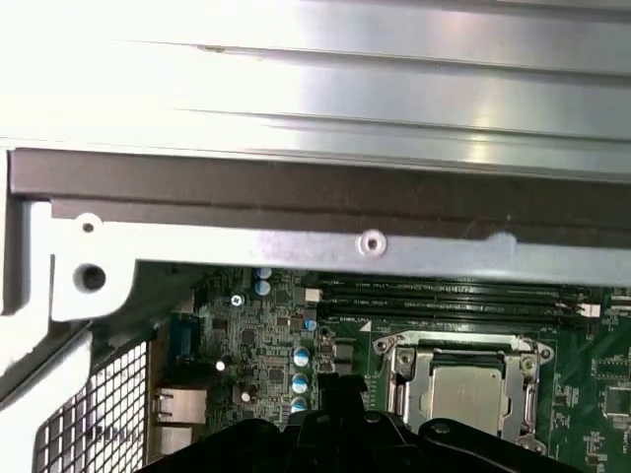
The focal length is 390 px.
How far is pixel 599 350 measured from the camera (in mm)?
222

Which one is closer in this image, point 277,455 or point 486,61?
point 277,455

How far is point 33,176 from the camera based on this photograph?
67mm

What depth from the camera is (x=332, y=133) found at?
0.239m

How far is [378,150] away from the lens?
241 mm

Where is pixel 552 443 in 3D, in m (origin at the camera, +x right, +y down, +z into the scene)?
(0.137, 0.117, 0.222)

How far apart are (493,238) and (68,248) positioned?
7.6 cm

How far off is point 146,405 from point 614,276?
18.8 cm

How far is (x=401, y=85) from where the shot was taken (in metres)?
0.238

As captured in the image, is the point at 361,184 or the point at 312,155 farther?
the point at 312,155

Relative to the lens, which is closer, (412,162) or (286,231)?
(286,231)

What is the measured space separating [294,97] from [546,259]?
19.8 centimetres

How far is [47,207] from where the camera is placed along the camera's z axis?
0.069 m

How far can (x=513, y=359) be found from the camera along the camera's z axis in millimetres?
214

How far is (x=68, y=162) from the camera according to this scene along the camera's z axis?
0.067 metres

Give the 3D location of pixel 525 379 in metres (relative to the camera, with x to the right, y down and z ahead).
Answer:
(0.117, 0.077, 0.216)

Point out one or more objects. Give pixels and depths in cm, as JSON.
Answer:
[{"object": "cpu cover", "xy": [465, 396], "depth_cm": 21.3}]

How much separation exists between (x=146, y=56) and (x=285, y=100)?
86 mm
